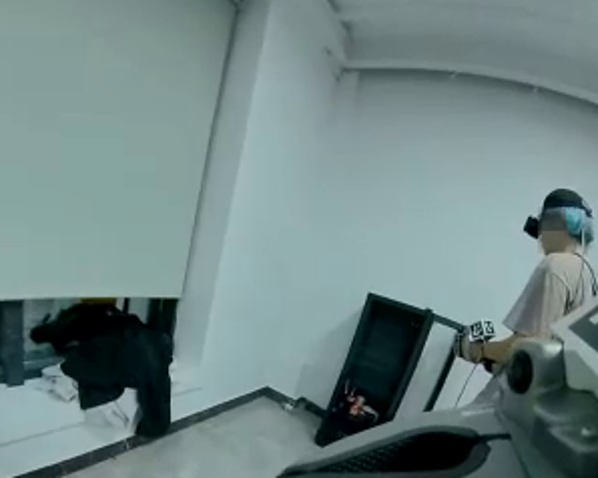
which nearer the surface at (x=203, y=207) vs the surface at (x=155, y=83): the surface at (x=155, y=83)
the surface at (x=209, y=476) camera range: 3.8 ft
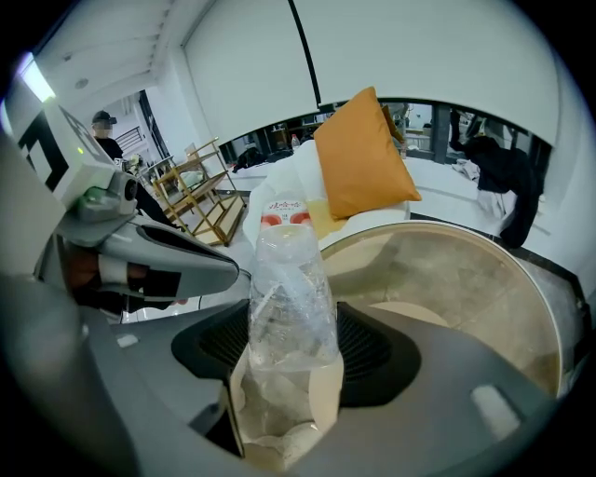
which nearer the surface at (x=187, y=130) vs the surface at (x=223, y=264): the surface at (x=223, y=264)
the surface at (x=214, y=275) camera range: 0.3 ft
